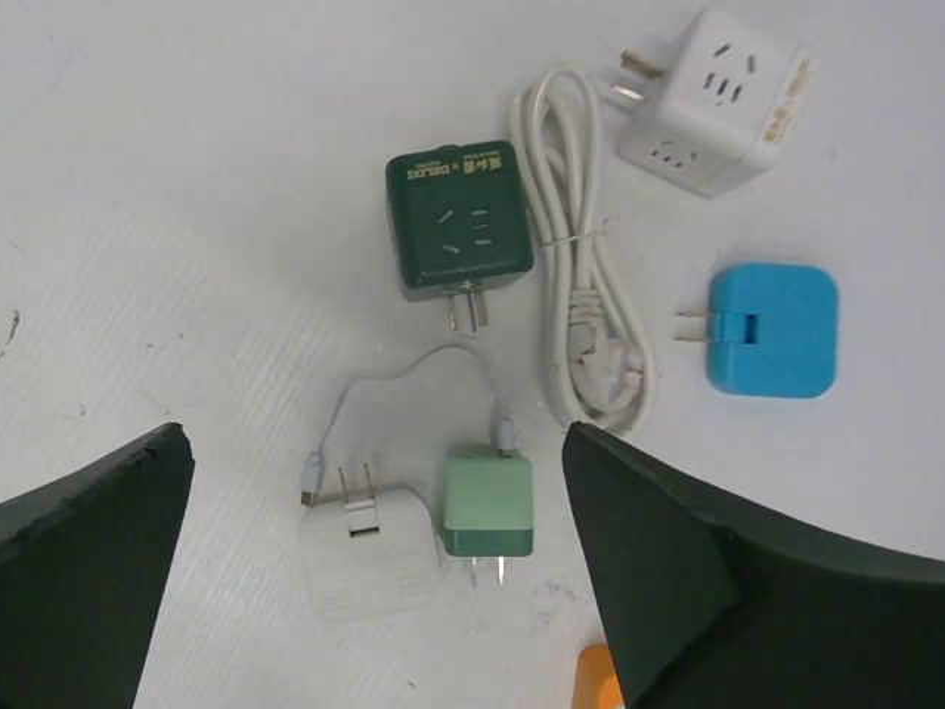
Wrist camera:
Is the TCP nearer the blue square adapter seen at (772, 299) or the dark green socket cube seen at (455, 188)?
dark green socket cube
